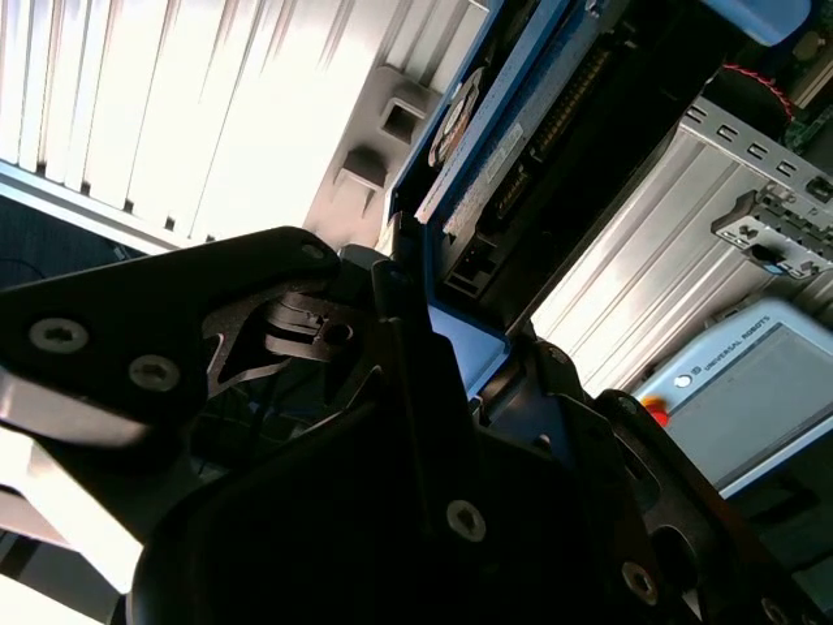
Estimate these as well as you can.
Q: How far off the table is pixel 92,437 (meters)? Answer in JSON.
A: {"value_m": 0.409}
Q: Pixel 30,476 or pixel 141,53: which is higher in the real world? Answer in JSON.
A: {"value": "pixel 30,476"}
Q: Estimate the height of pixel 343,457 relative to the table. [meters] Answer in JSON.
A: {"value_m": 0.404}
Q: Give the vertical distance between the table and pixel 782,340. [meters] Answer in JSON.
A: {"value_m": 0.035}
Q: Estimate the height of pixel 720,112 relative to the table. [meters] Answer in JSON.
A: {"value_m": 0.172}
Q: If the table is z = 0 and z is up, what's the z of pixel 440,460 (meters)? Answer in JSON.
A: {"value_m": 0.404}
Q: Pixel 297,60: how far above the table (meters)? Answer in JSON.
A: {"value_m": 0.000}
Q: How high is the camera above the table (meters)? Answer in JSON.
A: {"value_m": 0.454}
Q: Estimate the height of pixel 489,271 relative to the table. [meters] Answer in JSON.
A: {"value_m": 0.343}
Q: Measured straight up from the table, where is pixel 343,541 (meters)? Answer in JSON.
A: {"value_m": 0.417}
